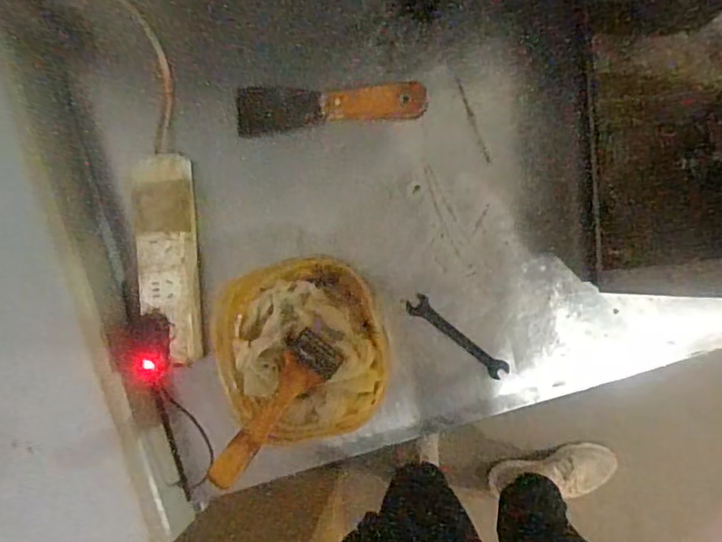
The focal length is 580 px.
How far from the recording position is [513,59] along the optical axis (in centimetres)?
55.6

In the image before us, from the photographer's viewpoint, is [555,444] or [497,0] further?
[555,444]

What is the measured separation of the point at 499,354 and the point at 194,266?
0.992 ft

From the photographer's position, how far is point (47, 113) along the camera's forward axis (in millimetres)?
550

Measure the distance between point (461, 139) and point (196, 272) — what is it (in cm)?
28.6

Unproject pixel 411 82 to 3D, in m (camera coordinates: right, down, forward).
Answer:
(0.049, -0.183, 0.565)

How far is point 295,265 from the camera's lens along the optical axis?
558mm

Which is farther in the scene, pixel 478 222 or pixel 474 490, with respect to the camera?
pixel 474 490

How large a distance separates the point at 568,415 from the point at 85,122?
3.450ft

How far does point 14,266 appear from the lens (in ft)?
1.48

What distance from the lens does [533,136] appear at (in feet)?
1.83

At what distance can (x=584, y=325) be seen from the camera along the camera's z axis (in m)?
0.55

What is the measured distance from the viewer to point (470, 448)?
3.935 feet

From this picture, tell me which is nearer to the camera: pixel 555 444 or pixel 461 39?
pixel 461 39

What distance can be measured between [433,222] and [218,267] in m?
0.21

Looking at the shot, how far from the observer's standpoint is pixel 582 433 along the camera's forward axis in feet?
3.97

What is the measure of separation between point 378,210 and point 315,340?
0.14 metres

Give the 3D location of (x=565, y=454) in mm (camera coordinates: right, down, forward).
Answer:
(417, 376, 1192)

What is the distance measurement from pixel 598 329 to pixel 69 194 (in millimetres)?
514

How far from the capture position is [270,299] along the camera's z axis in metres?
0.55

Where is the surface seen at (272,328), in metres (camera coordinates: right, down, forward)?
(-0.082, 0.053, 0.536)
